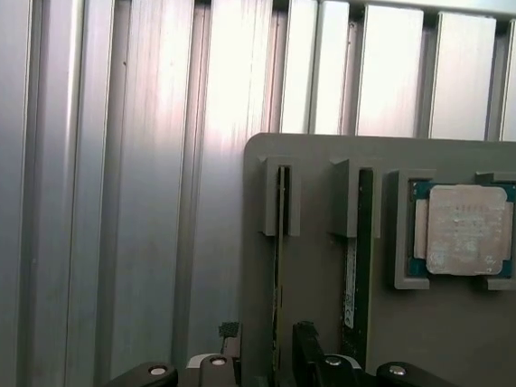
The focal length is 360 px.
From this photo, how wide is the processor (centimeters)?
4.8

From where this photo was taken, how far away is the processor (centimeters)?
16.9

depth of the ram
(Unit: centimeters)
16.4

